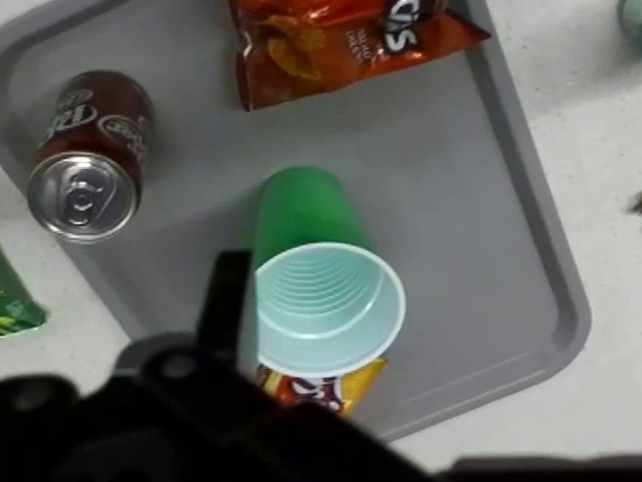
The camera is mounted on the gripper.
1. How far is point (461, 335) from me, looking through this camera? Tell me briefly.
63.7 cm.
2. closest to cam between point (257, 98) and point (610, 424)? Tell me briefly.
Point (257, 98).
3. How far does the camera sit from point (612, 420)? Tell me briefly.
Depth: 71.2 cm.
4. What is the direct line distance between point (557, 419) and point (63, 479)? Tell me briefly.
Around 65.3 cm, point to point.
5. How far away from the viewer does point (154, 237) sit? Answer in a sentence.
Its depth is about 55.9 cm.
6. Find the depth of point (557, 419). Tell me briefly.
Roughly 70.4 cm.
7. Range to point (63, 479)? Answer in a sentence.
The depth is 10.4 cm.
